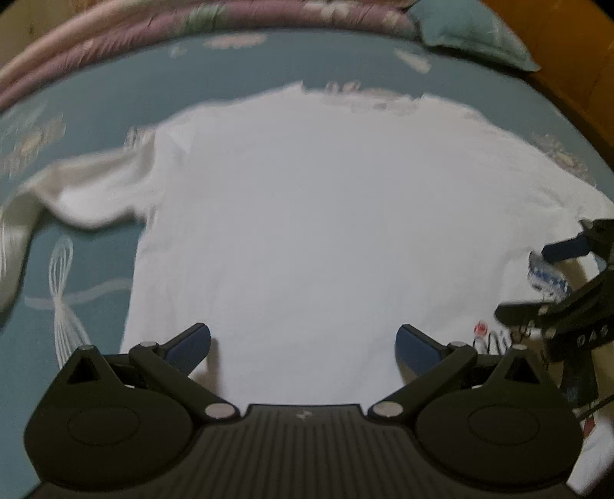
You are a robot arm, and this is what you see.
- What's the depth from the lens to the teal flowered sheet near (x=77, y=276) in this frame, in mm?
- 168 mm
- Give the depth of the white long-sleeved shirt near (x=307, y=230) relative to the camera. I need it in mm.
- 200 mm
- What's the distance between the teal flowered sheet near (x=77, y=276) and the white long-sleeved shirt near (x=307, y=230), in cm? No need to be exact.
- 18 cm
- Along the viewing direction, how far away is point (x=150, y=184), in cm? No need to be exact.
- 22 cm
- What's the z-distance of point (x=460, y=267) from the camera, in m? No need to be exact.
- 0.19 m
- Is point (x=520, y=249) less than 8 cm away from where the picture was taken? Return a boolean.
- false
